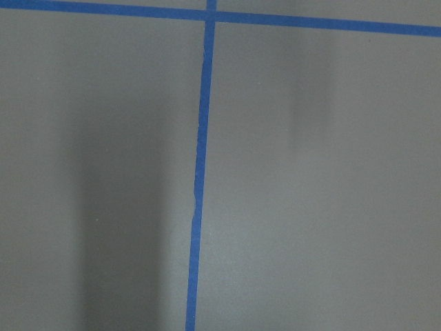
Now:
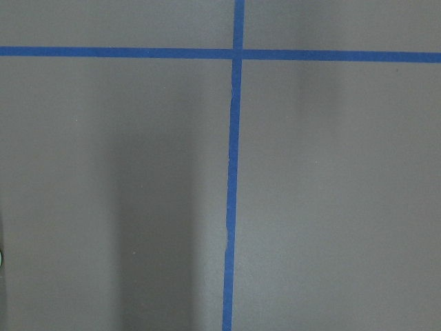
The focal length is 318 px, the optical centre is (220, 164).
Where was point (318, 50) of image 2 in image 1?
[293, 16]
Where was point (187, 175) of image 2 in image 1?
[154, 140]
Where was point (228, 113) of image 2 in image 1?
[199, 77]
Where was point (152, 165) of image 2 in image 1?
[119, 129]
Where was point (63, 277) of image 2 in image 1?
[21, 244]
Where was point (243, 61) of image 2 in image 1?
[216, 23]
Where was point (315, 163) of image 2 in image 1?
[286, 132]
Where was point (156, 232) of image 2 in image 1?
[121, 198]
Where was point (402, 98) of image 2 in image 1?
[374, 70]
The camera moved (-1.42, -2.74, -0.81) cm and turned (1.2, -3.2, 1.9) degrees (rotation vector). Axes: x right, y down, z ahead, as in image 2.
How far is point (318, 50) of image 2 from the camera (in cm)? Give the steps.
Match in image 1: (293, 16)
Lens distortion: small
Corrected for the turn = (293, 16) rotated by (-1.2, 3.2, -1.9) degrees = (306, 19)
Parallax in y = 19 − 50 = -31 px
Pixels from centre = 19 − 164 = -145 px
Depth = (focal length × move down − pixels from centre × move ahead) / parallax = (318 × (-2.74) − (-145) × (-0.81)) / (-31) = (-871.32 − 117.45) / (-31) = -988.77 / (-31) = 31.9 cm
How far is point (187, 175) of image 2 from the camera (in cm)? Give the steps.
Match in image 1: (154, 140)
Lens distortion: small
Corrected for the turn = (154, 140) rotated by (-1.2, 3.2, -1.9) degrees = (172, 149)
Parallax in y = 149 − 175 = -26 px
Pixels from centre = 149 − 164 = -15 px
Depth = (focal length × move down − pixels from centre × move ahead) / parallax = (318 × (-2.74) − (-15) × (-0.81)) / (-26) = (-871.32 − 12.15) / (-26) = -883.47 / (-26) = 34.0 cm
